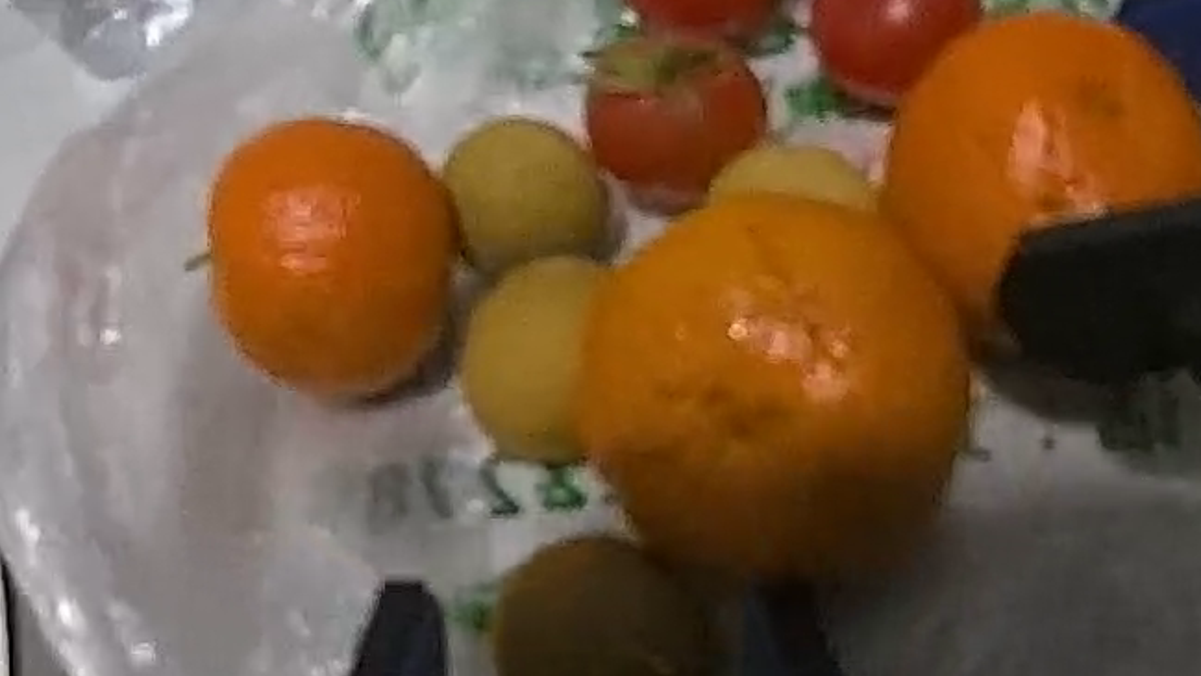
After the wrist spins the camera half a turn around its viewing axis, where would the large orange at [772, 408] be relative to the big orange at [1050, 115]: left or right?
Answer: right
Reading this image like a line of Arabic text, which would you reach first, the large orange at [772, 408] or the big orange at [1050, 115]?
Answer: the big orange
